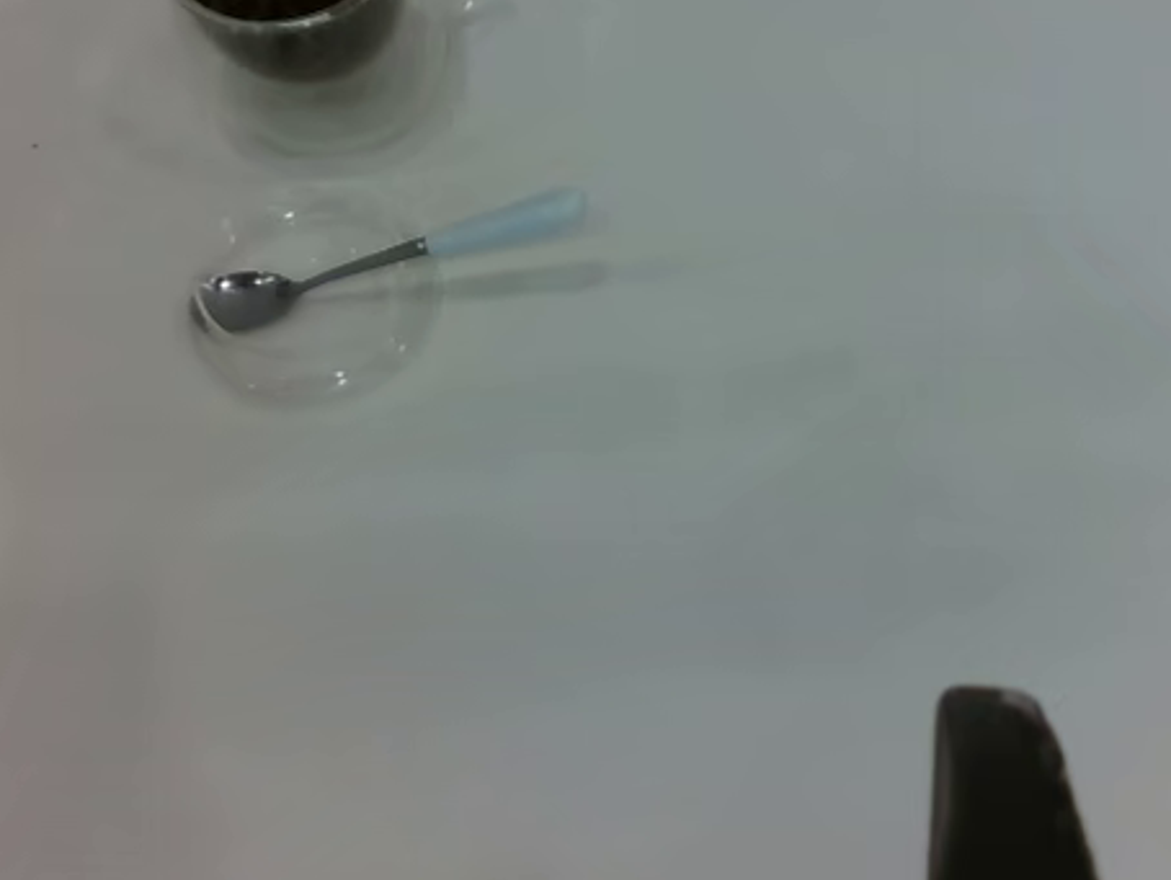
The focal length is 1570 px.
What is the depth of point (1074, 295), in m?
0.565
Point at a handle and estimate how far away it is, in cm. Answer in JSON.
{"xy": [555, 212], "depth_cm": 58.3}
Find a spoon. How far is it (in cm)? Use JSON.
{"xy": [233, 303], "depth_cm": 57.0}
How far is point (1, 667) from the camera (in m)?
0.504
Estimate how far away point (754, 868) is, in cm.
46.4
